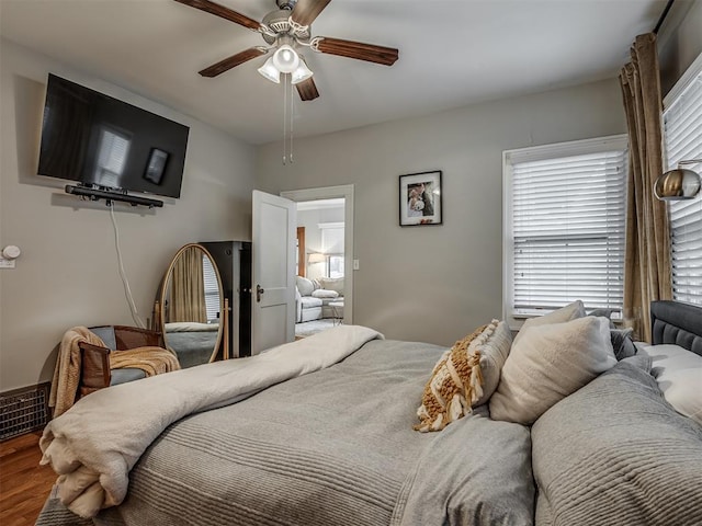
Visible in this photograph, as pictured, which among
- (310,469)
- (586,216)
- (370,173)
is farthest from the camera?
(370,173)

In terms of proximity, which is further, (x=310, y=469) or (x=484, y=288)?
(x=484, y=288)

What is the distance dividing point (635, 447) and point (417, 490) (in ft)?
1.53

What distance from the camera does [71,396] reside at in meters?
2.49

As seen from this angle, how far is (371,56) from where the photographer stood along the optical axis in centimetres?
224

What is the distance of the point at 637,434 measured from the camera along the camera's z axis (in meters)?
0.76

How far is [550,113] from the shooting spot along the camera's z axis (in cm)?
326

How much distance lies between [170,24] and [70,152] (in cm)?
121

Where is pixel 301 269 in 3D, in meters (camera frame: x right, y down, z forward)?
(-1.23, 0.15, 9.36)

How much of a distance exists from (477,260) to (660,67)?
1863 mm

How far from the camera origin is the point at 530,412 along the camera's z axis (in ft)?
3.94

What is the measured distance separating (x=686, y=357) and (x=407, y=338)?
102 inches

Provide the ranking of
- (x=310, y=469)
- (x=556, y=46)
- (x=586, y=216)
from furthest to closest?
(x=586, y=216) > (x=556, y=46) > (x=310, y=469)

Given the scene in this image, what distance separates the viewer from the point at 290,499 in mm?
970

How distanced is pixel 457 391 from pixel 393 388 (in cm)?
42

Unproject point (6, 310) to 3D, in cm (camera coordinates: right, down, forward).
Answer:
(-233, 32, 255)

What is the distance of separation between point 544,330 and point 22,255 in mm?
3253

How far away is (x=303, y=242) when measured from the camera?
9438 mm

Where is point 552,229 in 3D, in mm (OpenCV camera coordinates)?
(1734, -288, 3260)

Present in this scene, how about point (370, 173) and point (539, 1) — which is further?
point (370, 173)

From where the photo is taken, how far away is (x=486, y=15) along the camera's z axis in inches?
89.8

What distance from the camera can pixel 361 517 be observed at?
91cm
